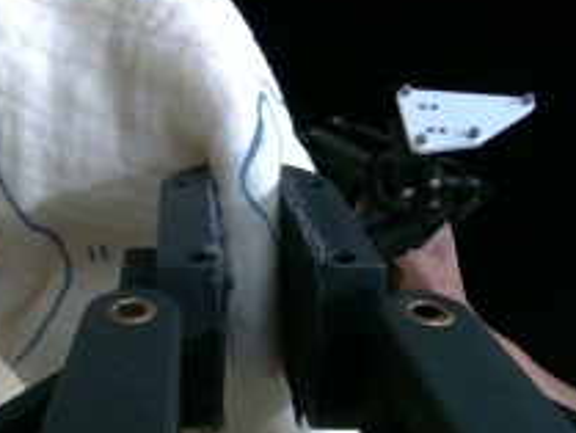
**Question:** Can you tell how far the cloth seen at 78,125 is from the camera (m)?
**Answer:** 0.110m or so.

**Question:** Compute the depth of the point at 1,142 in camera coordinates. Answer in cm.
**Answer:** I'd say 10.5cm.

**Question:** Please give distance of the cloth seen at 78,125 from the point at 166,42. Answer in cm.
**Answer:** About 2.4cm, straight-line.

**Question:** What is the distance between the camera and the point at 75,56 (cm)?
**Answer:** Approximately 11.0cm.

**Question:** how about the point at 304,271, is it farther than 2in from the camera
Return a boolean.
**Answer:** True

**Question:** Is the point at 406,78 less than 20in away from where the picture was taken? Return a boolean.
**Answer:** False

